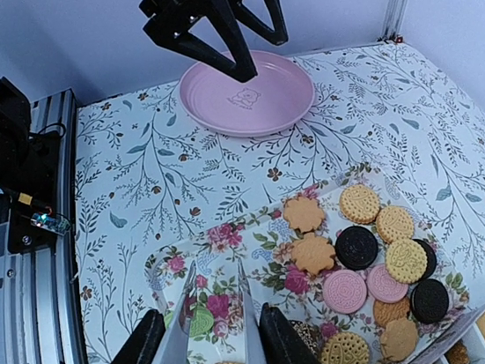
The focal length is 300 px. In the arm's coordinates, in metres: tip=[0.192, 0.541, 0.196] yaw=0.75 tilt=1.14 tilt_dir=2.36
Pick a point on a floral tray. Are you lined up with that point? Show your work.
Floral tray: pixel (259, 237)
Spot straight below the gripper: (231, 355)
Error right in the image ≈ 0.033 m
Error up in the image ≈ 0.118 m
Image right, in the arm's axes = (cos(yaw), sin(yaw)) = (cos(0.75), sin(0.75)) = (0.732, 0.682)
Image up, in the arm's axes = (-sin(yaw), cos(yaw)) = (-0.682, 0.732)
Move = error right × image right + error up × image up = 0.033 × (0.732, 0.682) + 0.118 × (-0.682, 0.732) = (-0.056, 0.109) m
New position = tip + move = (0.192, 0.541) + (-0.056, 0.109) = (0.136, 0.650) m
Length of the move = √((-0.056)² + 0.109²) = 0.123 m
Lined up (within 0.02 m)? 0.123 ≥ 0.02, so no
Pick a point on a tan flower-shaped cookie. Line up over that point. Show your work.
Tan flower-shaped cookie: pixel (312, 253)
Spot straight below the gripper: (231, 355)
Error right in the image ≈ 0.082 m
Error up in the image ≈ 0.089 m
Image right, in the arm's axes = (cos(yaw), sin(yaw)) = (cos(0.75), sin(0.75)) = (0.732, 0.682)
Image up, in the arm's axes = (-sin(yaw), cos(yaw)) = (-0.682, 0.732)
Move = error right × image right + error up × image up = 0.082 × (0.732, 0.682) + 0.089 × (-0.682, 0.732) = (-0.001, 0.121) m
New position = tip + move = (0.192, 0.541) + (-0.001, 0.121) = (0.191, 0.662) m
Length of the move = √((-0.001)² + 0.121²) = 0.121 m
Already lined up (within 0.02 m)? 0.121 ≥ 0.02, so no
